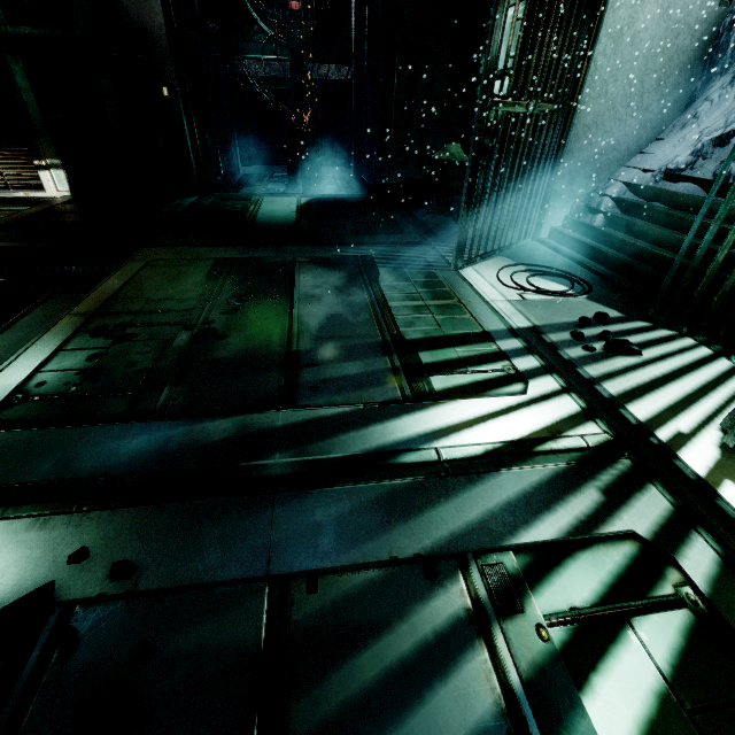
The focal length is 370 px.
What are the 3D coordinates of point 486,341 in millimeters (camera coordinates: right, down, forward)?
(898, -195, 2777)

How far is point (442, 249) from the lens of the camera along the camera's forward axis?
4652 millimetres

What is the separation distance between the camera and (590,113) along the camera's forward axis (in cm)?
430

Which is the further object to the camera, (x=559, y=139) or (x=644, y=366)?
(x=559, y=139)

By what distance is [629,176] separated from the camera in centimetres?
452

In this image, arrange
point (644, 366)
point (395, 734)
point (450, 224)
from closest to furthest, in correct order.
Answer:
point (395, 734), point (644, 366), point (450, 224)

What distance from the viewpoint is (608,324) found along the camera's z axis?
3.07m

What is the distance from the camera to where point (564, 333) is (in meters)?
2.92

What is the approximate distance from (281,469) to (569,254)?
4.38 m

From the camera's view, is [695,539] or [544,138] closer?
[695,539]

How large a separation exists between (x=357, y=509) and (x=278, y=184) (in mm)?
9568

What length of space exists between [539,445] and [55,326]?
3.42 meters

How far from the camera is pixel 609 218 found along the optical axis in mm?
4391

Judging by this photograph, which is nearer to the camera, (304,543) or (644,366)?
(304,543)

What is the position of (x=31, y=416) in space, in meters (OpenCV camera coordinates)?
(-1.80, 0.26, 1.97)

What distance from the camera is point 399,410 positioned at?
2.10 m

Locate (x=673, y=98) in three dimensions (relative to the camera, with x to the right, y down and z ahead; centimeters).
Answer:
(361, -317, 433)

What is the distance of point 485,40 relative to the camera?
5.60 metres

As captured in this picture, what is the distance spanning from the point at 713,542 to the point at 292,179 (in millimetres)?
8900

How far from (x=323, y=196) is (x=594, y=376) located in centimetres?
641

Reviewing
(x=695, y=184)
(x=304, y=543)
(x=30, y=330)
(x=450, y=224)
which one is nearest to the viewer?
(x=304, y=543)

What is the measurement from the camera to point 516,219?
442 cm

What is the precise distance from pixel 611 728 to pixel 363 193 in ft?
28.9
